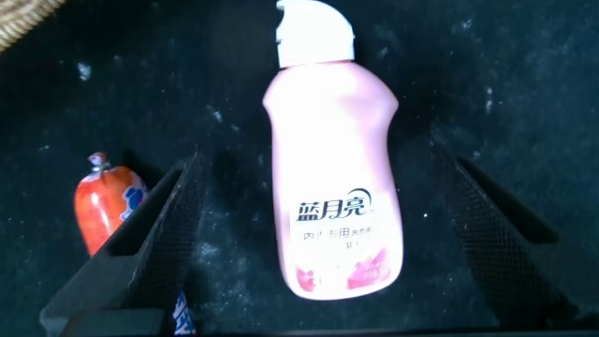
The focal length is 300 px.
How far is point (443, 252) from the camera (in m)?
0.16
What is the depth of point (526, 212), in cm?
8.3
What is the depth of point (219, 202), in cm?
14.2
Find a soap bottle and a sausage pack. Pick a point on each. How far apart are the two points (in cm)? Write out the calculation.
Soap bottle: pixel (328, 178), depth ≈ 11.6 cm
Sausage pack: pixel (104, 200), depth ≈ 11.3 cm
Difference in the image plane ≈ 8.5 cm
Depth difference = 11.6 - 11.3 = 0.3 cm
Distance = sqrt(difference in the image plane^2 + depth difference^2) = sqrt(8.5^2 + 0.3^2) = 8.5 cm
